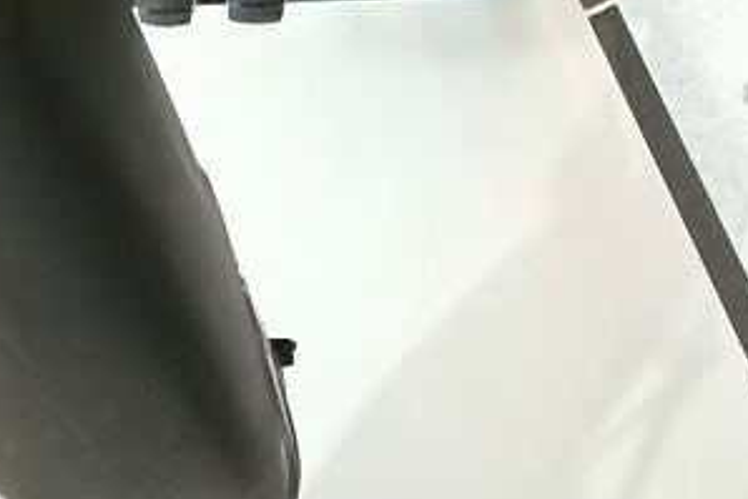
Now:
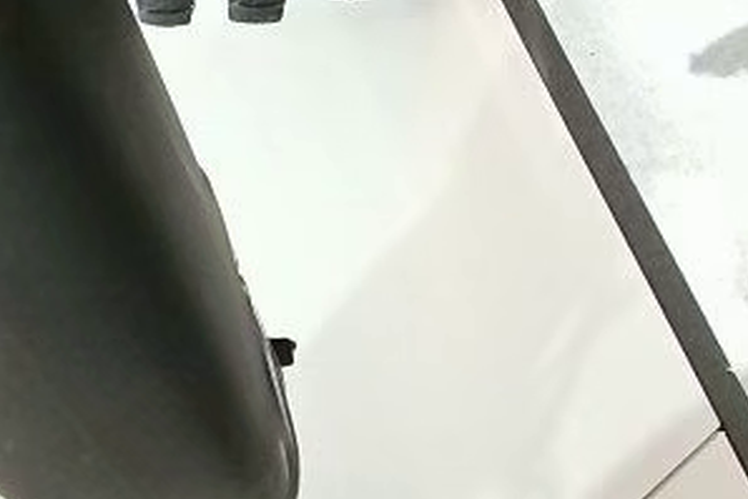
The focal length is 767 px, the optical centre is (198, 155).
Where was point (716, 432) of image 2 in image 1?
out of view
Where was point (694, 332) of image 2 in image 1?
out of view
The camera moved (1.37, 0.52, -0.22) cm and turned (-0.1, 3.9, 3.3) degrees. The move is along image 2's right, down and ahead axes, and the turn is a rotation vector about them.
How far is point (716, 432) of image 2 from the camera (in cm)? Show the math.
Match in image 1: out of view, so can't triangulate
Estimated depth ≈ 70.5 cm
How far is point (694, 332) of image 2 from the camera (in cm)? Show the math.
Match in image 1: out of view, so can't triangulate
Estimated depth ≈ 77.5 cm
